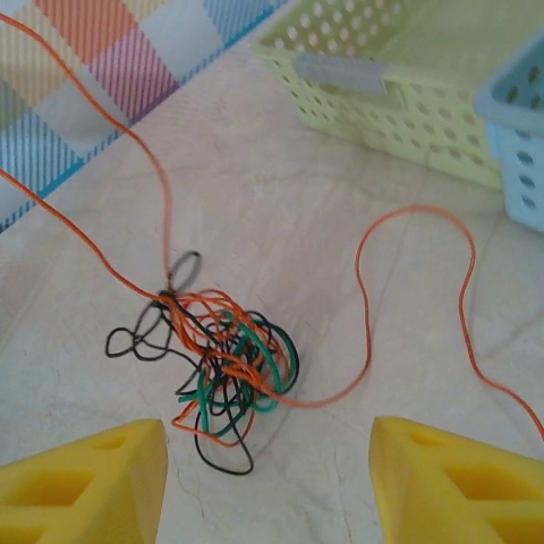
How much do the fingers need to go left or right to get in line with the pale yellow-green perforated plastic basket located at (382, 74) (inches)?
2.5 in to the right
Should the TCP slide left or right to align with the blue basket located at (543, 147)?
right
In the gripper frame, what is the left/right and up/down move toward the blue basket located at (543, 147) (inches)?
4.5 in to the right, 1.5 in up
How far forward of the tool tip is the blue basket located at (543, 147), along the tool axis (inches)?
4.7 in
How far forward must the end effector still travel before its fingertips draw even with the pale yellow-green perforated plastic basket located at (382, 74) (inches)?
7.6 in
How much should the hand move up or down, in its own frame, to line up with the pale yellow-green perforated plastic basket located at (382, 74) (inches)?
2.5 in up
